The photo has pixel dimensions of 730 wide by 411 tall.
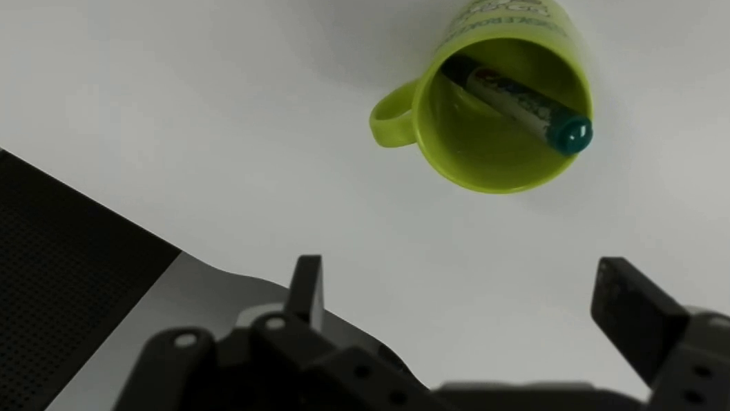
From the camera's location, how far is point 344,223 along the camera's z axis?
17.11 inches

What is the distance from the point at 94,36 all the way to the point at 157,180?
13.0 centimetres

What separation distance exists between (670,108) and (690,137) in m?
0.025

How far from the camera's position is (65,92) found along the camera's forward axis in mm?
432

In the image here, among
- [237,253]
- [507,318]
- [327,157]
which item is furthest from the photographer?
[237,253]

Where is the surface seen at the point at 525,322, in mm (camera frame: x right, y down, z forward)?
(141, 103, 445)

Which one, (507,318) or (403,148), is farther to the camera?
(507,318)

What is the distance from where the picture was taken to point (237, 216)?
46.3 cm

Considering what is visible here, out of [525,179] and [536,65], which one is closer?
[525,179]

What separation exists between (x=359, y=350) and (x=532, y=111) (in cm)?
18.1

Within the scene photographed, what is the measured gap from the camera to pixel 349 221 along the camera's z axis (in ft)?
1.415

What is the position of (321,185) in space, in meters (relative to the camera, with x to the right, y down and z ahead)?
(-0.036, -0.016, 0.417)

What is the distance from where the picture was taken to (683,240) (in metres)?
0.360

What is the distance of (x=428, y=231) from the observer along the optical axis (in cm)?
41.4

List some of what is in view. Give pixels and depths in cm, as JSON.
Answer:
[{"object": "looped handle", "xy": [396, 133], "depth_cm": 28.3}, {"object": "marker", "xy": [521, 105], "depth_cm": 25.1}]

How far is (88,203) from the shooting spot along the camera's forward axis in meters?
0.861

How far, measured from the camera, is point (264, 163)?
16.52 inches

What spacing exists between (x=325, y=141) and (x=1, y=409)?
24.35 inches
